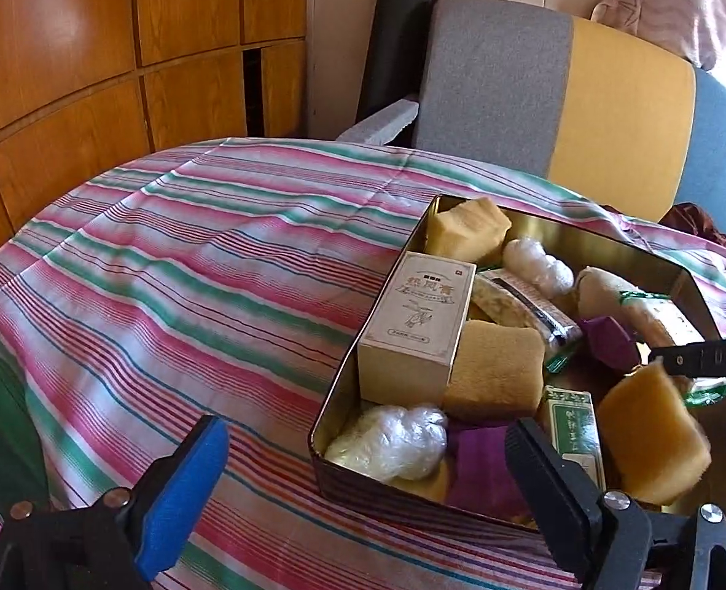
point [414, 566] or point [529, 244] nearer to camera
point [414, 566]

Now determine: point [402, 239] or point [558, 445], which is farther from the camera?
point [402, 239]

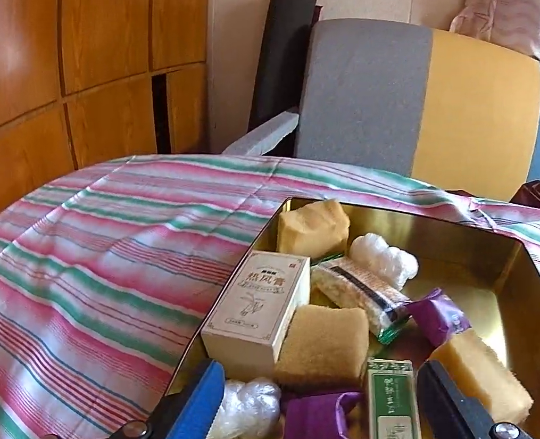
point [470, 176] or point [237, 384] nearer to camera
point [237, 384]

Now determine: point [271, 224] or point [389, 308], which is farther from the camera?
point [271, 224]

